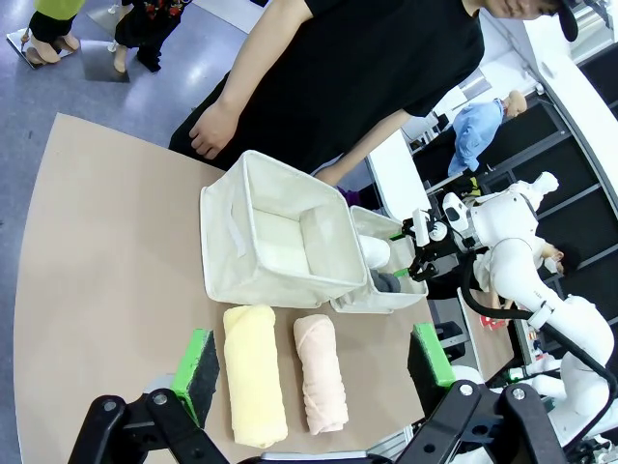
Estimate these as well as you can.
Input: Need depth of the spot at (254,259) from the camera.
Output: Roughly 0.483 m.
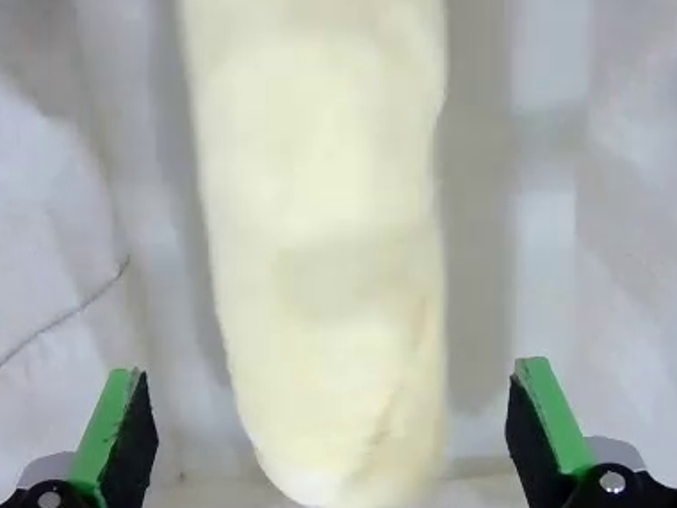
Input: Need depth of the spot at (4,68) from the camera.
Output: Roughly 0.174 m.
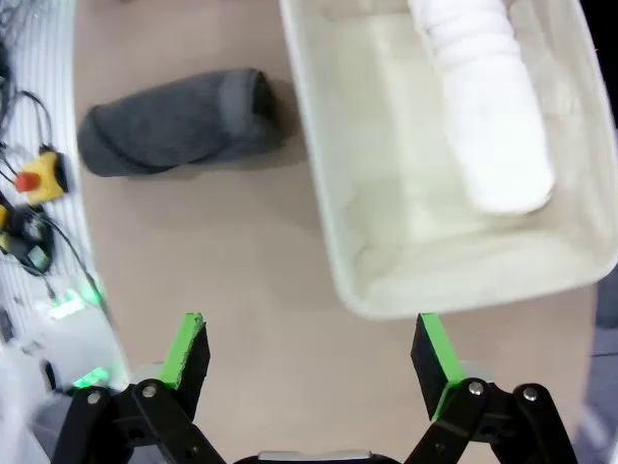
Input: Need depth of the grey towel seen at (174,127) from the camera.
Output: Roughly 0.300 m.
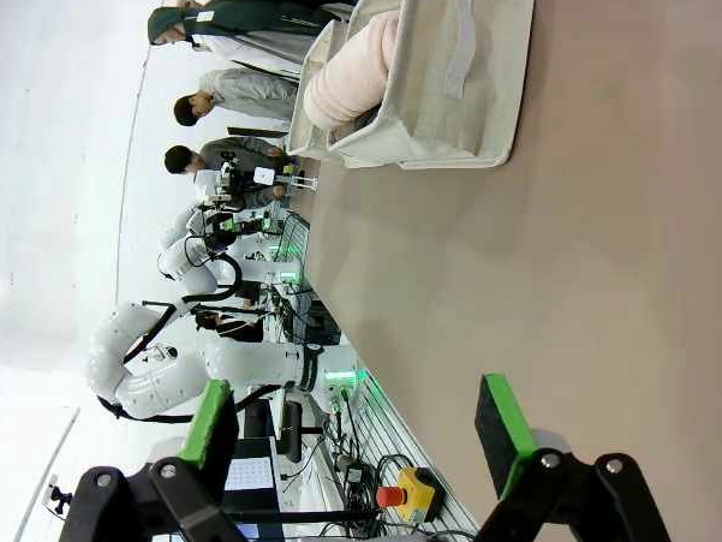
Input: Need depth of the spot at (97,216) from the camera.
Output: Roughly 4.254 m.
